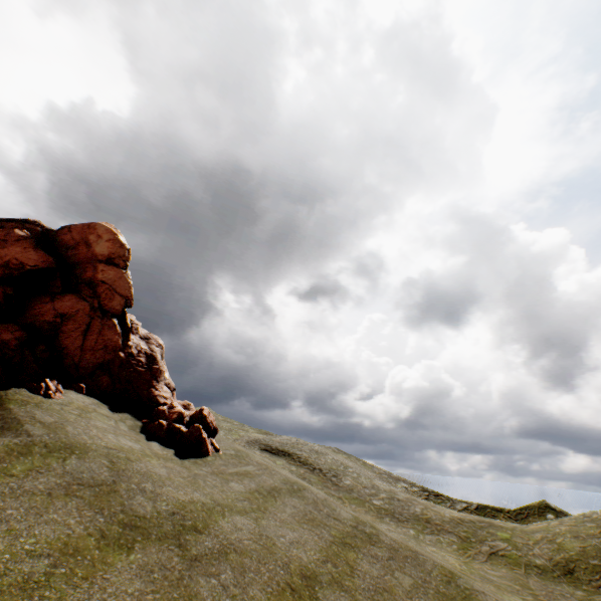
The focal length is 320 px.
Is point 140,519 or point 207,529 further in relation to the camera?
point 207,529

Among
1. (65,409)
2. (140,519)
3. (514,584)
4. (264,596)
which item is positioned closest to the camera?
(264,596)

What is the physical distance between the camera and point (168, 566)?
21.4ft

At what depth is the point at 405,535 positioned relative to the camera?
2202 centimetres

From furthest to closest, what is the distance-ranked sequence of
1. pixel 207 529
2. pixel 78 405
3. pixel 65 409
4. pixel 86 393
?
pixel 86 393 → pixel 78 405 → pixel 65 409 → pixel 207 529

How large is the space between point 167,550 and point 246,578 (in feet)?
6.17

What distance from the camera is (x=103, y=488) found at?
7883 mm

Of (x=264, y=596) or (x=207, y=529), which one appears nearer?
(x=264, y=596)

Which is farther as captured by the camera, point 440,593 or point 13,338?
point 13,338

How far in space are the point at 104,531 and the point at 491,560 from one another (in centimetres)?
2545

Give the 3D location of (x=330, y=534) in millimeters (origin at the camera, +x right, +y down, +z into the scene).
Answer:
(988, 7764, 10410)

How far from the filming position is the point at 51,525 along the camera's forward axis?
6.28 m

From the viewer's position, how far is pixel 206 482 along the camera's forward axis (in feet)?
35.3

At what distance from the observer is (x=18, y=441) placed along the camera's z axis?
816 cm

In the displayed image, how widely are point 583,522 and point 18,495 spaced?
117ft

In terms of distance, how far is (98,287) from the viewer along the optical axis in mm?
14931

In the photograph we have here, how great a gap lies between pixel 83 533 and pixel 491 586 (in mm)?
20420

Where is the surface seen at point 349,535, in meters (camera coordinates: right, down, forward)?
(1.66, 8.02, 10.70)

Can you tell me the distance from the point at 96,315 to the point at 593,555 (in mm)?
33169

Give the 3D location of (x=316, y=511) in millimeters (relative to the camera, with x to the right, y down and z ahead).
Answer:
(584, 7824, 11666)

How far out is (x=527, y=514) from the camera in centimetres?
4122

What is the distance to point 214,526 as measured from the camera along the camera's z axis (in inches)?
329

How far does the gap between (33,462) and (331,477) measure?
28250 millimetres
